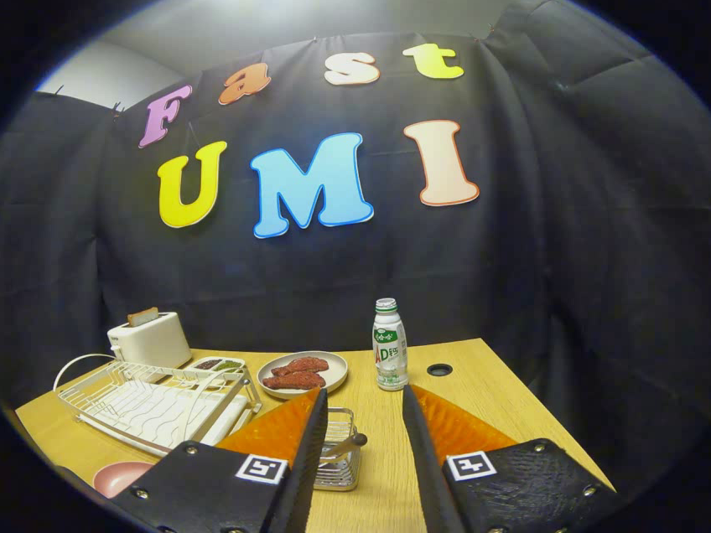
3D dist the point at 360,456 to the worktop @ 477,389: 26 cm
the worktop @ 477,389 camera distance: 43 cm
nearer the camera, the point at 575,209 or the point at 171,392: the point at 171,392
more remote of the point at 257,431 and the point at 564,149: the point at 564,149
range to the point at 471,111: 66 cm
